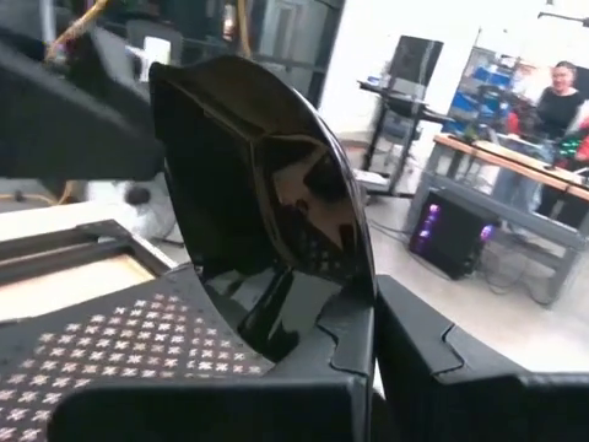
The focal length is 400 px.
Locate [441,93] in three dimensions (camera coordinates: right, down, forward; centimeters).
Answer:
(153.1, -132.5, 399.0)

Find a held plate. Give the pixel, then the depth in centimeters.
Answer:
(270, 210), 13.1 centimeters

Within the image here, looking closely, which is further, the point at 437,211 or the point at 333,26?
the point at 333,26

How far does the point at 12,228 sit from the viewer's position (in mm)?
632

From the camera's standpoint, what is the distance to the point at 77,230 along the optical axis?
0.654 meters

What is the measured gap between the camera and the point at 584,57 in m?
3.478

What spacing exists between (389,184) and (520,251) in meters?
1.313

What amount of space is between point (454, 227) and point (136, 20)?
116.29 inches

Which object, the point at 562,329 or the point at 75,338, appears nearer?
the point at 75,338

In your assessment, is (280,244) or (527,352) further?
(527,352)

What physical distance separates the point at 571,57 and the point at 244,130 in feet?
14.374

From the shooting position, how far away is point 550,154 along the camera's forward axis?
2.836 meters

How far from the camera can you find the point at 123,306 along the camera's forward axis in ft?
1.050

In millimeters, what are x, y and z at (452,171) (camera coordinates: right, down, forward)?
(1314, -414, 3178)

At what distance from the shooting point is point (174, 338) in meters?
0.302

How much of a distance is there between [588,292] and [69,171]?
3.794m

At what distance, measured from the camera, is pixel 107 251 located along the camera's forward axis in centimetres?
62.9

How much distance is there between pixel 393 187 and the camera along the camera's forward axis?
3.709 m
